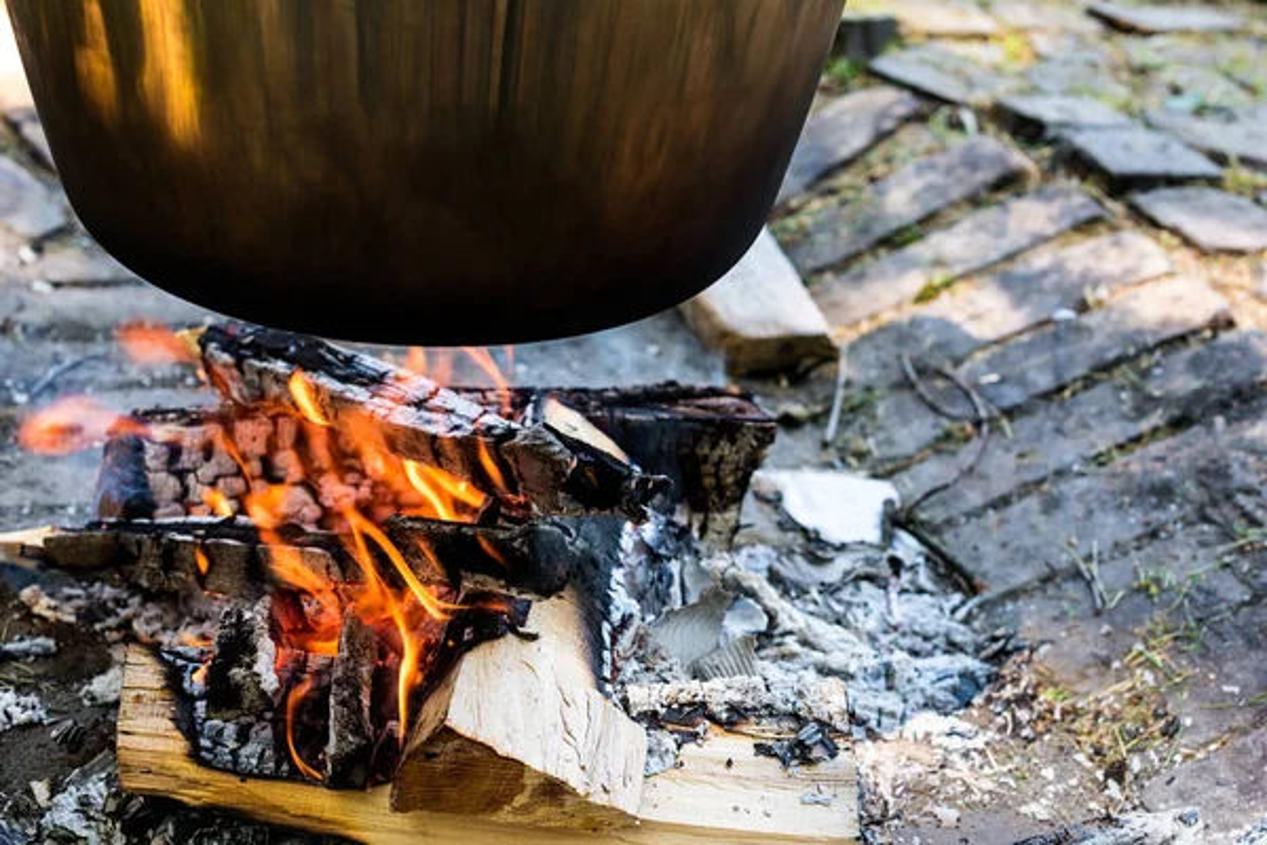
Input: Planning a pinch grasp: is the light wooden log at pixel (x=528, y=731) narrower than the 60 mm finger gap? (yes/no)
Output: No.
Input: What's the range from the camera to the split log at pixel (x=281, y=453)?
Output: The split log at pixel (x=281, y=453) appears at a camera distance of 958 mm.
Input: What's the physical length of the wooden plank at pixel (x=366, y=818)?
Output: The actual length of the wooden plank at pixel (x=366, y=818) is close to 306 mm.
